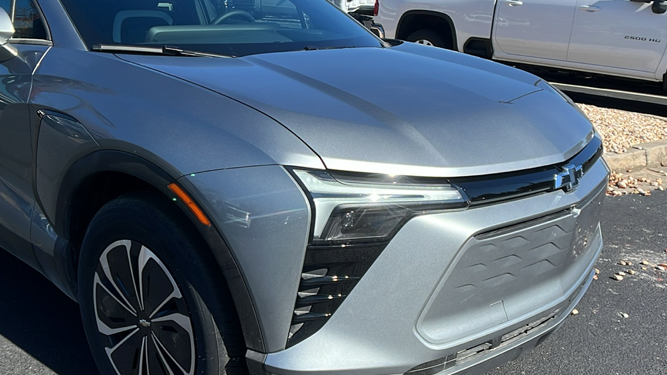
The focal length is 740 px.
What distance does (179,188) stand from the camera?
206 cm

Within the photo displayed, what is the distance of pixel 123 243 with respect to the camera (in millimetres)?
2294

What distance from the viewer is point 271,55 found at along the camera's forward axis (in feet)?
8.96

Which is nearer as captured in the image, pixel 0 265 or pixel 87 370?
pixel 87 370

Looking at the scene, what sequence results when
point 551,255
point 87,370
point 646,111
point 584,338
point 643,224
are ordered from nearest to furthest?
point 551,255 < point 87,370 < point 584,338 < point 643,224 < point 646,111

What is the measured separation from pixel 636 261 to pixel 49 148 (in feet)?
11.1

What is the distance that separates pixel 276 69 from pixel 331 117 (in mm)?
470

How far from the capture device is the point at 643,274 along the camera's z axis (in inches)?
167

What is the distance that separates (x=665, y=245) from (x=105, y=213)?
145 inches

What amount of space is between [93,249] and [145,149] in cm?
48

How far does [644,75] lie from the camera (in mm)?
9173

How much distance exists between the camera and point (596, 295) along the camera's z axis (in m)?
3.91

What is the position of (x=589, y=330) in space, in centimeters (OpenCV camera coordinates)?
(115, 65, 350)

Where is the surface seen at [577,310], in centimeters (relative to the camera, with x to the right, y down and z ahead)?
(116, 59, 369)

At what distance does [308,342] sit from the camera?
201cm

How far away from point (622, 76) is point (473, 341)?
26.3 feet

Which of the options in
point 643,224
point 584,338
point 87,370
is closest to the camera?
point 87,370

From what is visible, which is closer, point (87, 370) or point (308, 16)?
point (87, 370)

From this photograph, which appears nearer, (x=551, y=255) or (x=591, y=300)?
(x=551, y=255)

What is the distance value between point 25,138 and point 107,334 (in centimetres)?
78

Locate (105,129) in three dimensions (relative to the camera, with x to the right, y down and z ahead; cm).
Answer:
(-72, -18, 229)

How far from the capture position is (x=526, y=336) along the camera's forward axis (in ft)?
7.84

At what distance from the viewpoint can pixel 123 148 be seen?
221 centimetres
